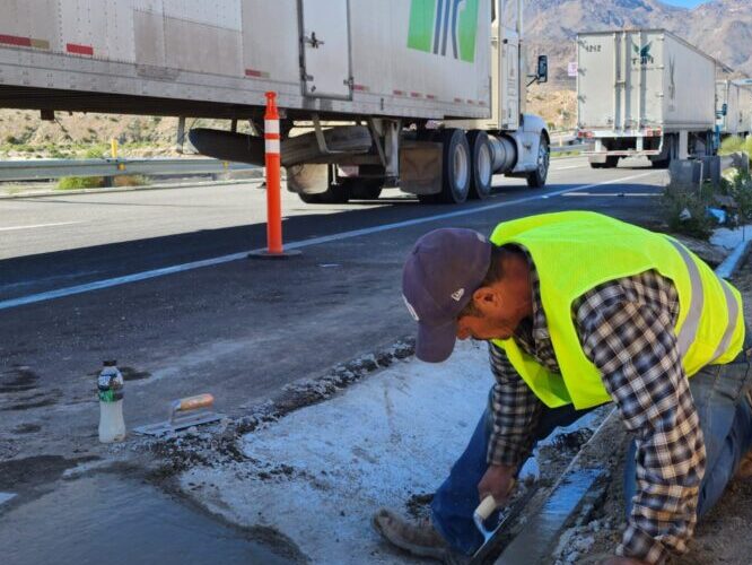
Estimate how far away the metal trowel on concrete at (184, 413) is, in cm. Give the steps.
Edges: (134, 429), (211, 408)
Actual size ≈ 33.7 cm
Apparent size = sqrt((211 - 134)^2 + (429 - 408)^2) = 80 px
Focal length ≈ 940 px
Depth = focal length * actual size / apparent size = 940 * 33.7 / 80 = 396.0 cm
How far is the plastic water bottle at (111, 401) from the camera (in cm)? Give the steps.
Edges: (110, 359), (112, 442)
Actual size ≈ 33.1 cm
Apparent size = sqrt((112 - 110)^2 + (442 - 359)^2) = 83 px
Depth = focal length * actual size / apparent size = 940 * 33.1 / 83 = 374.9 cm
